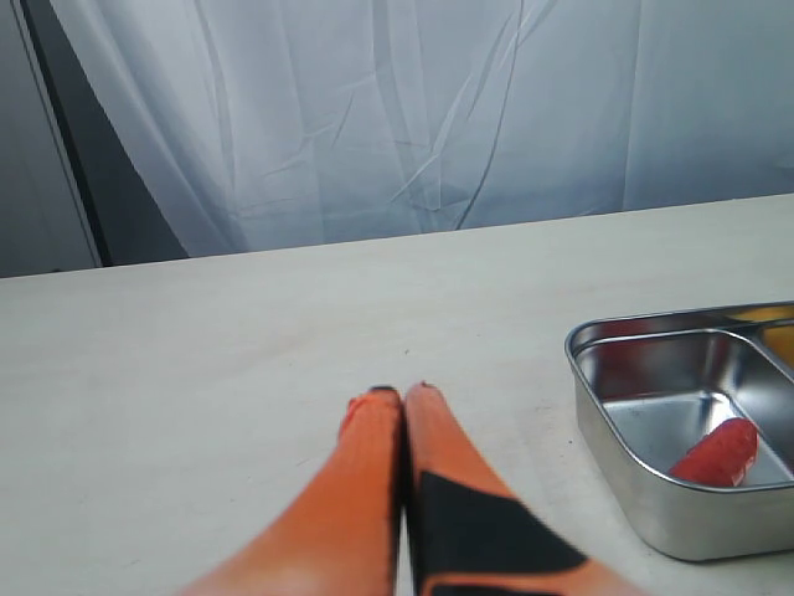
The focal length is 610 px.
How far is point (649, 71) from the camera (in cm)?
75.1
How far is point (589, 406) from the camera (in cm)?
36.5
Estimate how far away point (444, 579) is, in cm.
6.0
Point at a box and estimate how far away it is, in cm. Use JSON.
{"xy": [620, 466], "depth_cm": 32.5}
